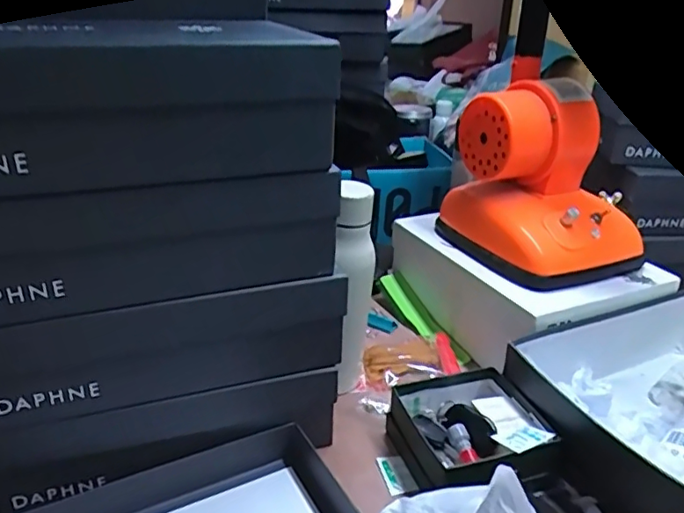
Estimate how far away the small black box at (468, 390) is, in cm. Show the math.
Opposite edges: (390, 442), (546, 421)
Physical span ≈ 15.7 cm
Span in the image = √((546 - 390)² + (442 - 421)²) = 157 px
Focal length ≈ 590 px
Depth = focal length · physical span / span in the image = 590 · 15.7 / 157 = 59.0 cm
